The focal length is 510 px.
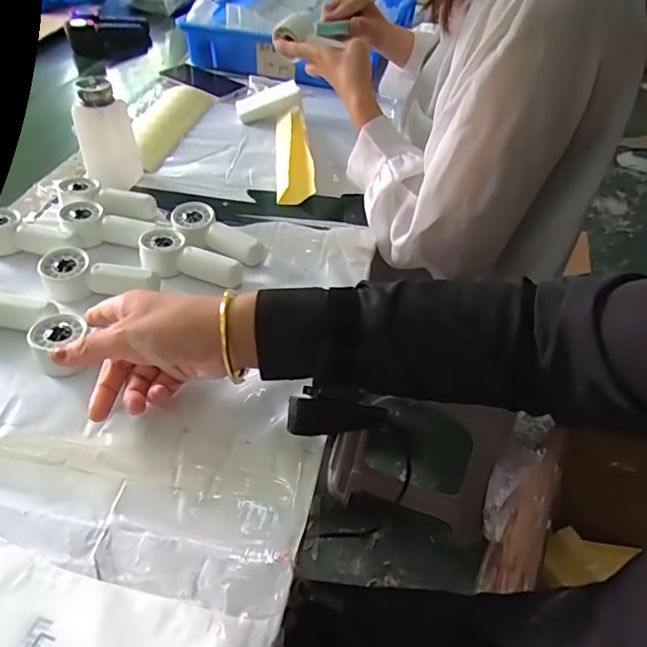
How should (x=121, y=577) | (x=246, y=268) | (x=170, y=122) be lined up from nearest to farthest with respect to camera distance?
1. (x=121, y=577)
2. (x=246, y=268)
3. (x=170, y=122)

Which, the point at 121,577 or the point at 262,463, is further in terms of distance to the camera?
the point at 262,463

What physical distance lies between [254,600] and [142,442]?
5.72 inches

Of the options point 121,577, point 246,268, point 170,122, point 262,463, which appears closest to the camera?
point 121,577

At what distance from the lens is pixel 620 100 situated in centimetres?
46.6

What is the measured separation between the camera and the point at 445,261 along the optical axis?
587mm

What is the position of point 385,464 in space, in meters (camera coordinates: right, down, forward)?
(0.146, 0.332, 1.205)

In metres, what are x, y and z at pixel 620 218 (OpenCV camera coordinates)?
(1.132, -0.401, 1.951)

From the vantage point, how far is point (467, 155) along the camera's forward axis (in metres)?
0.486

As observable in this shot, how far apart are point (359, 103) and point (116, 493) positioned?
1.555 feet

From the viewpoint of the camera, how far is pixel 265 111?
0.809 m

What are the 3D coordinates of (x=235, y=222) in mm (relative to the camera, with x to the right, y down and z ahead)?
(-107, -124, 626)

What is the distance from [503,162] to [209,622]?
1.471 ft

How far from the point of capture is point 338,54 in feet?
1.950

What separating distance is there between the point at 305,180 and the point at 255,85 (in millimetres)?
365

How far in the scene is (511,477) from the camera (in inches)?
32.94

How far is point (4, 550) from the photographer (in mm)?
332

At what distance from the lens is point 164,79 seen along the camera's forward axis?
0.953 m

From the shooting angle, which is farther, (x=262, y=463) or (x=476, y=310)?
(x=262, y=463)

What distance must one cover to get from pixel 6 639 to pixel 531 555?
0.650 meters

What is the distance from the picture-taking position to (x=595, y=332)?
290 millimetres

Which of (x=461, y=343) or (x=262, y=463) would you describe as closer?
(x=461, y=343)

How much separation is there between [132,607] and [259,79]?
86.8 cm
